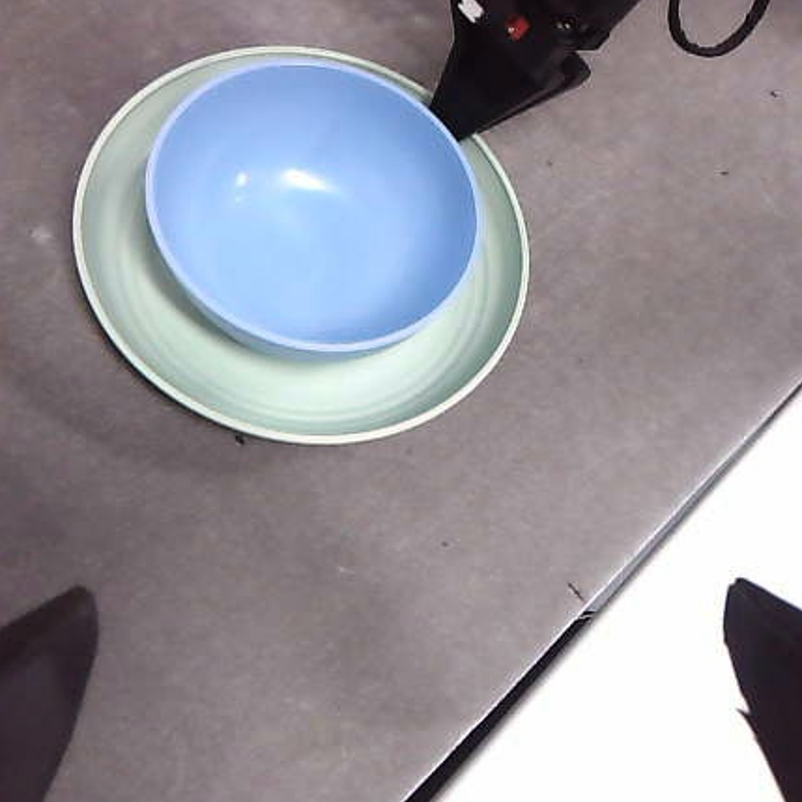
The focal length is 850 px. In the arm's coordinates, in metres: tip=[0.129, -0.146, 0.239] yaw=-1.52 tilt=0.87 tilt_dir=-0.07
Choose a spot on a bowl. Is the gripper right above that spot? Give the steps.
Bowl: pixel (311, 206)
Going straight down, the gripper lands at: (335, 771)
Offset right in the image: about -0.023 m
Offset up in the image: about 0.250 m
Image right, in the arm's axes = (cos(yaw), sin(yaw)) = (cos(-1.52), sin(-1.52)) = (0.051, -0.999)
Image up, in the arm's axes = (-sin(yaw), cos(yaw)) = (0.999, 0.051)
Move = offset right * image right + offset up * image up = -0.023 * (0.051, -0.999) + 0.250 * (0.999, 0.051) = (0.249, 0.036) m
New position = tip + move = (0.129, -0.146) + (0.249, 0.036) = (0.378, -0.110) m
Length of the move = sqrt(0.249^2 + 0.036^2) = 0.252 m
Lined up (within 0.02 m)? 0.252 >= 0.02, so no
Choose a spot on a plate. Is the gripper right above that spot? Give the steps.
Plate: pixel (292, 397)
Going straight down, the gripper lands at: (335, 771)
Offset right in the image: about -0.026 m
Offset up in the image: about 0.146 m
Image right, in the arm's axes = (cos(yaw), sin(yaw)) = (cos(-1.52), sin(-1.52)) = (0.051, -0.999)
Image up, in the arm's axes = (-sin(yaw), cos(yaw)) = (0.999, 0.051)
Move = offset right * image right + offset up * image up = -0.026 * (0.051, -0.999) + 0.146 * (0.999, 0.051) = (0.145, 0.033) m
New position = tip + move = (0.129, -0.146) + (0.145, 0.033) = (0.274, -0.113) m
Length of the move = sqrt(0.145^2 + 0.033^2) = 0.149 m
Lined up (within 0.02 m)? 0.149 >= 0.02, so no
